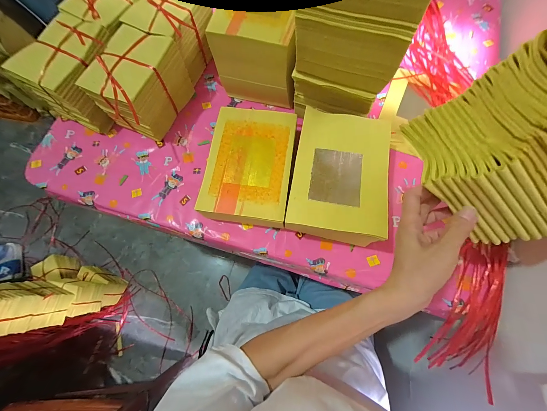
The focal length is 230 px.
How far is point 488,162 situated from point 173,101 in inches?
21.40

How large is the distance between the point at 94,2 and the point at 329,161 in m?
0.577

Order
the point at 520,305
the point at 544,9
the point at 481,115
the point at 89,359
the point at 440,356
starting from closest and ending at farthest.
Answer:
the point at 481,115 → the point at 520,305 → the point at 440,356 → the point at 544,9 → the point at 89,359

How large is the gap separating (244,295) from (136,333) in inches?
35.09

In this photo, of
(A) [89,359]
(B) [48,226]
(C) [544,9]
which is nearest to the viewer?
(C) [544,9]

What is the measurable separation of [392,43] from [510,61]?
0.448 feet

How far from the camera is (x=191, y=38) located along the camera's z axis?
1.648 ft

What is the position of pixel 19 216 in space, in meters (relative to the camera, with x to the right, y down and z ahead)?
(-1.473, 0.066, 1.344)

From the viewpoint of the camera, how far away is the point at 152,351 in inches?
42.98

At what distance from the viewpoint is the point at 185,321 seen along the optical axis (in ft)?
3.601

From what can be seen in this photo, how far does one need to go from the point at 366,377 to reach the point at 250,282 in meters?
0.330

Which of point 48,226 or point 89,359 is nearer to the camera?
point 89,359

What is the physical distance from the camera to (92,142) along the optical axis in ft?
1.724

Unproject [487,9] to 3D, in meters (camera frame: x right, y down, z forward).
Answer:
(0.570, -0.523, 0.619)

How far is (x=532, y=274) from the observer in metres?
0.381

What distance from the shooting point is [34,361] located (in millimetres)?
989

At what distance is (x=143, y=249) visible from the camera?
1.213 metres

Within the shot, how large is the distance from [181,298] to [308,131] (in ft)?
3.417

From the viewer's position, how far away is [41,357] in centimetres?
99.6

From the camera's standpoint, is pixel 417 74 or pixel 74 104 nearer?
pixel 74 104

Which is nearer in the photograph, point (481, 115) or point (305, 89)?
point (481, 115)

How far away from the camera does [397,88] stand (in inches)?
21.83

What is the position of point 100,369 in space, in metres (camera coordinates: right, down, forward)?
(-0.860, 0.816, 1.156)
